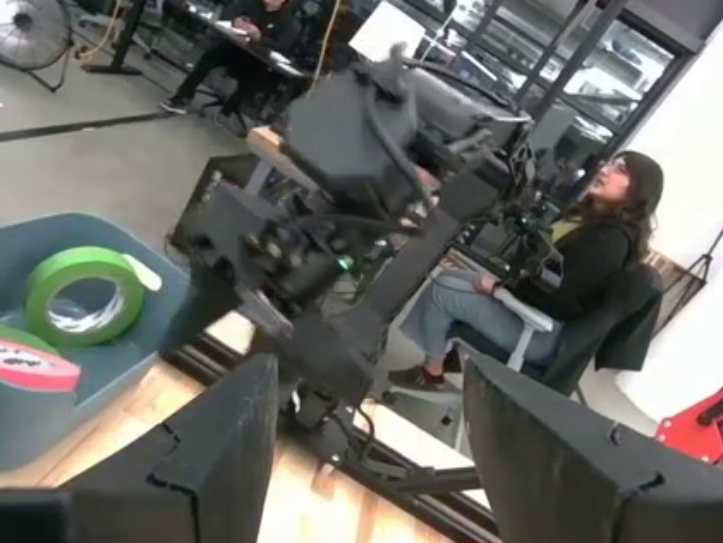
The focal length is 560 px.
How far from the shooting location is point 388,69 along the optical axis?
31.4cm

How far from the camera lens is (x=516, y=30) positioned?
3813mm

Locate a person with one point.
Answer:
[577, 275]

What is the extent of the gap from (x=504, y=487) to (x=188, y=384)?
0.620m

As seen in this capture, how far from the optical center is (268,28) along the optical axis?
12.095 ft

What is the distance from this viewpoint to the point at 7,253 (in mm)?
532

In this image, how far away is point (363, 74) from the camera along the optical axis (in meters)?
0.312

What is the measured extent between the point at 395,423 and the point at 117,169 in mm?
2581

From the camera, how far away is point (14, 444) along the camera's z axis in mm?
418

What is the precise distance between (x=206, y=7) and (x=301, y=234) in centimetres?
390.1

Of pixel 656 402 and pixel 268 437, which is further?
pixel 656 402

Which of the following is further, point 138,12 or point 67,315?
point 138,12

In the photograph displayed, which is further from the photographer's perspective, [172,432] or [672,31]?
[672,31]

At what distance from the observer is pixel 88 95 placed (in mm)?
3554

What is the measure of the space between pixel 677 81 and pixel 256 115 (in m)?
2.786

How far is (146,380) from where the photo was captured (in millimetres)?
619

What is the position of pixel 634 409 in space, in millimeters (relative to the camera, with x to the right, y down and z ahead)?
(1808, 921, 3797)

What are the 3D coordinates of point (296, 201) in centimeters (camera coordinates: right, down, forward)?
(-4.4, -4.6, 36.6)
